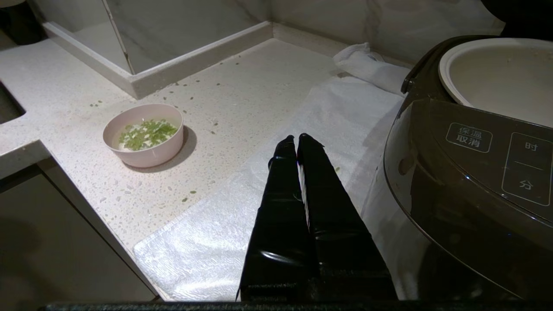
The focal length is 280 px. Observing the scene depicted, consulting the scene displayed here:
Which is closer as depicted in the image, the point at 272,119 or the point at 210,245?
the point at 210,245

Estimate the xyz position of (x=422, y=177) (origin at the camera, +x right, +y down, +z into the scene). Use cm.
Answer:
(8.5, 1.2, 16.3)

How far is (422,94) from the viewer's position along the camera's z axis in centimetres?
26.9

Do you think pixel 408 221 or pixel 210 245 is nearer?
pixel 408 221

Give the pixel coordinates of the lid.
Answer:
[520, 12]

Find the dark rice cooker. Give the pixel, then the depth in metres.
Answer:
[466, 194], 0.141 metres

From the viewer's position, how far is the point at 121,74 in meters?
0.564

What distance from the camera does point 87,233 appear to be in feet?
2.196

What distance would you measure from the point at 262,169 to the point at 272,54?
1.342 ft

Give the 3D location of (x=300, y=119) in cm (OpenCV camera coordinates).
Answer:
(4.2, -6.8, 51.0)

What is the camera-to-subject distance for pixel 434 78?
29.9cm

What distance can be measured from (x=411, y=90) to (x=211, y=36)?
519 millimetres

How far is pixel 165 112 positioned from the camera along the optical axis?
478 millimetres

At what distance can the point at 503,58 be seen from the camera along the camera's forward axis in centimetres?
33.3

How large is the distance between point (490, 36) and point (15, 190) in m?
0.797

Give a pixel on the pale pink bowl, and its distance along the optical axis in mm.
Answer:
(147, 157), 407 mm

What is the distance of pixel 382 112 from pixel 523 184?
0.391 meters

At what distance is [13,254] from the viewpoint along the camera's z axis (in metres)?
0.561

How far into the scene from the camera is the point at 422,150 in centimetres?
16.5

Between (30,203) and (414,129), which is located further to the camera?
(30,203)
